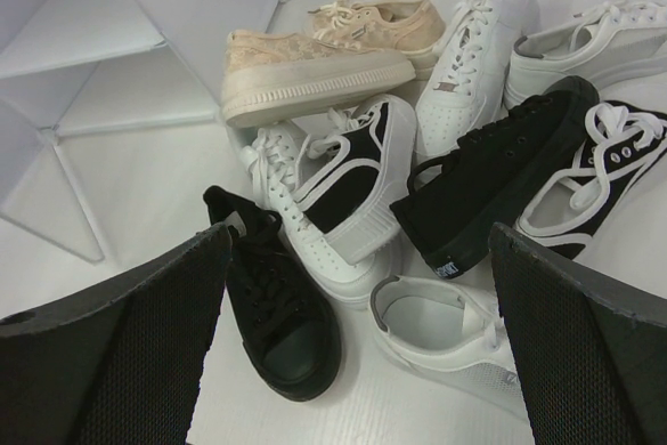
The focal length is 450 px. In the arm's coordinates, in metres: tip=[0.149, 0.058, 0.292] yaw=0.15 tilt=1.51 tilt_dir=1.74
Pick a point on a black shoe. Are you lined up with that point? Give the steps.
Black shoe: pixel (503, 162)
Where the gripper would land if it went straight down: (466, 377)
Error right in the picture ≈ 0.057 m
Error up in the picture ≈ 0.146 m
Picture right, in the arm's axes = (cos(yaw), sin(yaw)) = (cos(0.15), sin(0.15)) = (0.989, 0.149)
Picture up, in the arm's axes = (-sin(yaw), cos(yaw)) = (-0.149, 0.989)
Move = error right · picture right + error up · picture up = 0.057 · (0.989, 0.149) + 0.146 · (-0.149, 0.989) = (0.035, 0.153) m
Target = tip + move = (0.149, 0.058) + (0.035, 0.153) = (0.184, 0.211) m
Length of the move = √(0.035² + 0.153²) = 0.157 m
Lined up (within 0.02 m)? 0.157 ≥ 0.02, so no
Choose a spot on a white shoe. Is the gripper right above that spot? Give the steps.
White shoe: pixel (613, 42)
Where the gripper would land if it went straight down: (466, 377)
Error right in the picture ≈ 0.189 m
Error up in the picture ≈ 0.290 m
Picture right, in the arm's axes = (cos(yaw), sin(yaw)) = (cos(0.15), sin(0.15)) = (0.989, 0.149)
Picture up, in the arm's axes = (-sin(yaw), cos(yaw)) = (-0.149, 0.989)
Move = error right · picture right + error up · picture up = 0.189 · (0.989, 0.149) + 0.290 · (-0.149, 0.989) = (0.144, 0.315) m
Target = tip + move = (0.149, 0.058) + (0.144, 0.315) = (0.293, 0.373) m
Length of the move = √(0.144² + 0.315²) = 0.346 m
Lined up (within 0.02 m)? 0.346 ≥ 0.02, so no
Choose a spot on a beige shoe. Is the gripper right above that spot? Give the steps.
Beige shoe: pixel (282, 77)
Where the gripper would land if it went straight down: (466, 377)
Error right in the picture ≈ -0.121 m
Error up in the picture ≈ 0.253 m
Picture right, in the arm's axes = (cos(yaw), sin(yaw)) = (cos(0.15), sin(0.15)) = (0.989, 0.149)
Picture up, in the arm's axes = (-sin(yaw), cos(yaw)) = (-0.149, 0.989)
Move = error right · picture right + error up · picture up = -0.121 · (0.989, 0.149) + 0.253 · (-0.149, 0.989) = (-0.157, 0.232) m
Target = tip + move = (0.149, 0.058) + (-0.157, 0.232) = (-0.008, 0.290) m
Length of the move = √((-0.157)² + 0.232²) = 0.280 m
Lined up (within 0.02 m)? 0.280 ≥ 0.02, so no
